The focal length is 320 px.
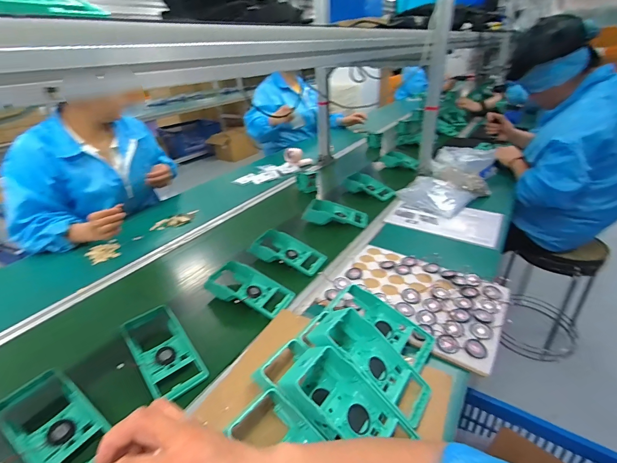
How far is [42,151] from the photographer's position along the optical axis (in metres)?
0.922

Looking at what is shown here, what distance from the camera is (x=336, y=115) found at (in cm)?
212.3

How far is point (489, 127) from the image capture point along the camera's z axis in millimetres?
1389

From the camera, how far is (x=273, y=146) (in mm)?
2037

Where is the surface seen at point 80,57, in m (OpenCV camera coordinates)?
(-0.667, -0.510, 0.947)

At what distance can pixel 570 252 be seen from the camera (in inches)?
50.36

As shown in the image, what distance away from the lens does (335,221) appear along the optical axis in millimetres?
993

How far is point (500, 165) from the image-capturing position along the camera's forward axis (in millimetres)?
1274

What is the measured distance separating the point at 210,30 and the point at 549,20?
1029 mm

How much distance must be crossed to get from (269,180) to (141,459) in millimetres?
1250

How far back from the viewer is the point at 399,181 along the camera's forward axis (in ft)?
4.810

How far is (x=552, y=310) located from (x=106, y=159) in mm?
2008

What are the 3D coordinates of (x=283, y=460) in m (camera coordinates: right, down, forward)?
(-0.021, 0.190, 0.268)

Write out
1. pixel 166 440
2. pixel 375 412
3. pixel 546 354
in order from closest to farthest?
pixel 166 440 → pixel 375 412 → pixel 546 354

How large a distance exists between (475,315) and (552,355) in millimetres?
1244

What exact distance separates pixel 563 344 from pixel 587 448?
0.958 meters

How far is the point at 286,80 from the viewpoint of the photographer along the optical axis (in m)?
1.957

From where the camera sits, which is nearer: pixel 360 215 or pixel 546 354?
pixel 360 215

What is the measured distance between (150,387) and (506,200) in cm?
117.9

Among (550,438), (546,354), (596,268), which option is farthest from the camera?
(546,354)

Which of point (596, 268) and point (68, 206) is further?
point (596, 268)

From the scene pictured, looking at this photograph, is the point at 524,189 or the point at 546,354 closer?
the point at 524,189

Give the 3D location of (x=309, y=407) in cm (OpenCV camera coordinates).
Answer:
(0.1, 22.1, 40.5)
